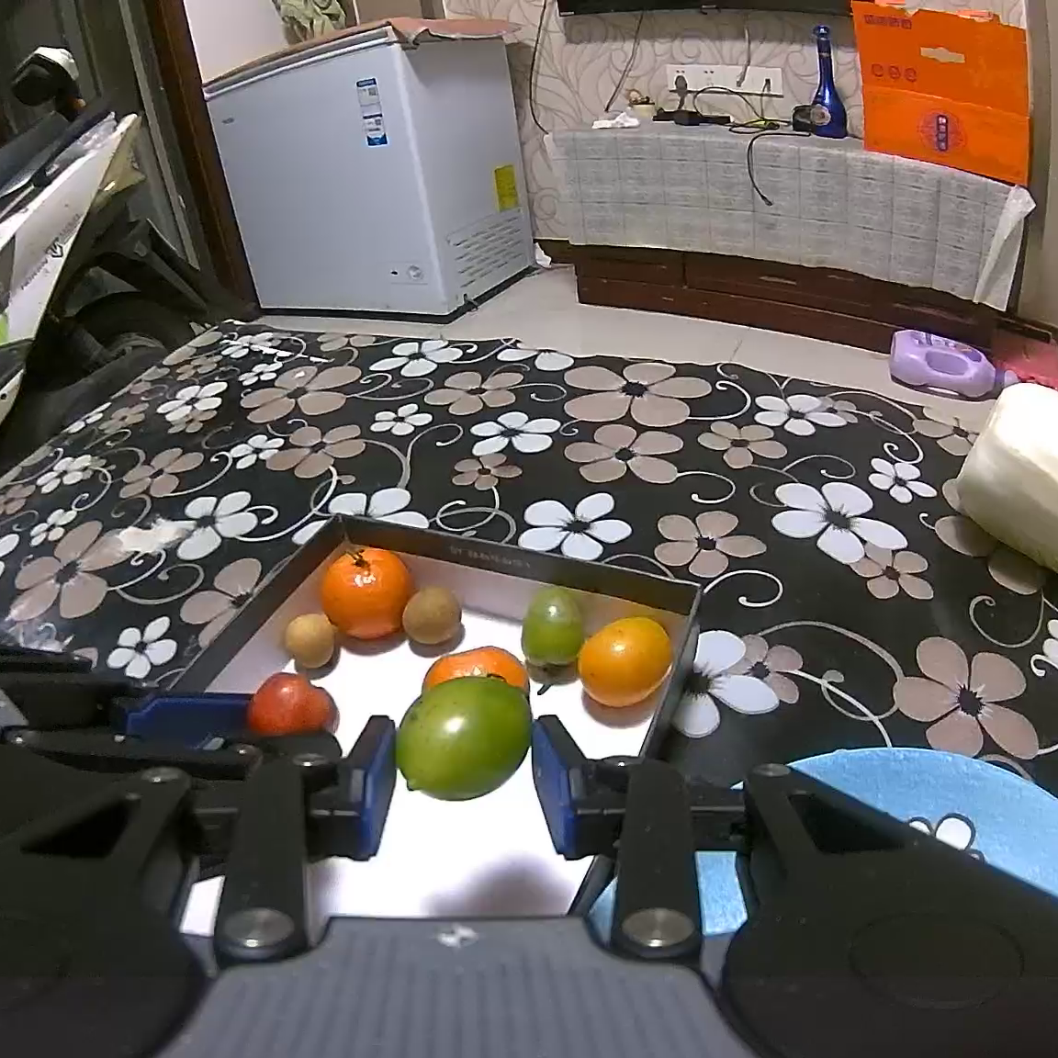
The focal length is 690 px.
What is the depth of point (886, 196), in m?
1.156
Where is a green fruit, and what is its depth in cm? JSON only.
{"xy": [467, 736], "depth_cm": 13.8}
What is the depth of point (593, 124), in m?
1.648
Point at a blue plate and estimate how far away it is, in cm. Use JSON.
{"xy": [987, 810], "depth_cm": 16.7}
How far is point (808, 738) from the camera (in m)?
0.236
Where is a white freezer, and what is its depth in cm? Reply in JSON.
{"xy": [375, 175], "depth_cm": 165.3}
